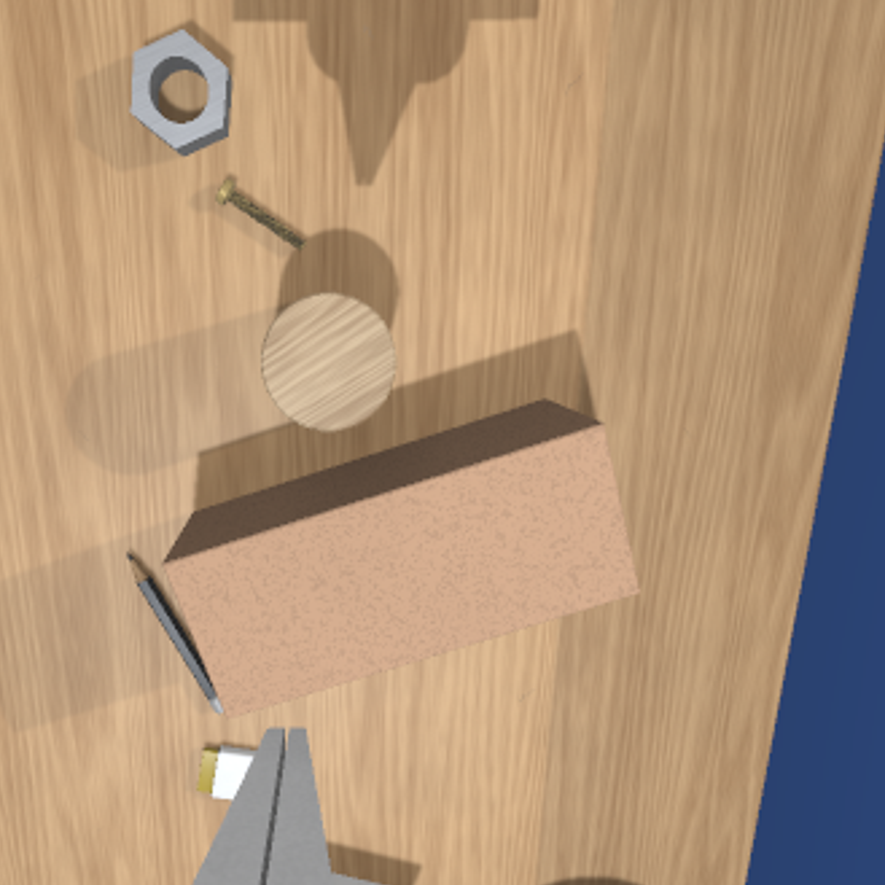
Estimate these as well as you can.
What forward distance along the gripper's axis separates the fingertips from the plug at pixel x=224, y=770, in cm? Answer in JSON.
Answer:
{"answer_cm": 27}
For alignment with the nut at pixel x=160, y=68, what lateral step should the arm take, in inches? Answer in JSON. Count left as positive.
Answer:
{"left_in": 3}
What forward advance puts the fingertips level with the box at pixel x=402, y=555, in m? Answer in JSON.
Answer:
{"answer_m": 0.20}
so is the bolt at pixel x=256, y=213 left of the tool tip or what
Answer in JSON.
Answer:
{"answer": true}
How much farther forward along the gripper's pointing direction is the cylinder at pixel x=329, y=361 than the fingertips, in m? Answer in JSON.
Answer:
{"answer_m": 0.21}
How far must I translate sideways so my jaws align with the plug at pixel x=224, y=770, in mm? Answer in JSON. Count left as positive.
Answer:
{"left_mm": 60}
